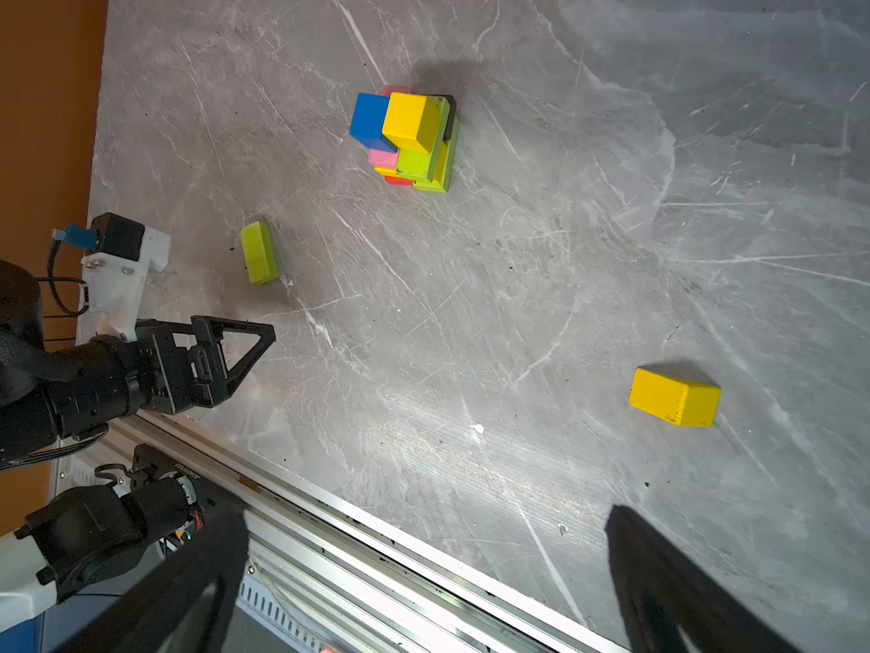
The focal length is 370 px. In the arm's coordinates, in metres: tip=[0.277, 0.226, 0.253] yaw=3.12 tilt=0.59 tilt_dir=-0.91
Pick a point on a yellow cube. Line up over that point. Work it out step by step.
Yellow cube: at (678, 400)
Where the gripper would land: (530, 374)
Error right in the picture ≈ 0.102 m
Error up in the picture ≈ -0.007 m
Picture right, in the arm's axes = (cos(yaw), sin(yaw)) = (cos(3.12), sin(3.12)) = (-1.000, 0.022)
Picture up, in the arm's axes = (-sin(yaw), cos(yaw)) = (-0.022, -1.000)
Move = error right × picture right + error up × picture up = 0.102 × (-1.000, 0.022) + (-0.007) × (-0.022, -1.000) = (-0.102, 0.009) m
Target = tip + move = (0.277, 0.226) + (-0.102, 0.009) = (0.175, 0.235) m
Distance to move = √((-0.102)² + 0.009²) = 0.102 m
Lined up before the move (within 0.02 m)? 0.102 ≥ 0.02, so no
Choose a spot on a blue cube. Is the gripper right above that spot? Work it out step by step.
Blue cube: at (370, 110)
Where the gripper would land: (530, 374)
Error right in the picture ≈ -0.110 m
Error up in the picture ≈ 0.196 m
Picture right, in the arm's axes = (cos(yaw), sin(yaw)) = (cos(3.12), sin(3.12)) = (-1.000, 0.022)
Picture up, in the arm's axes = (-sin(yaw), cos(yaw)) = (-0.022, -1.000)
Move = error right × picture right + error up × picture up = -0.110 × (-1.000, 0.022) + 0.196 × (-0.022, -1.000) = (0.106, -0.198) m
Target = tip + move = (0.277, 0.226) + (0.106, -0.198) = (0.383, 0.028) m
Distance to move = √(0.106² + (-0.198)²) = 0.225 m
Lined up (within 0.02 m)? 0.225 ≥ 0.02, so no
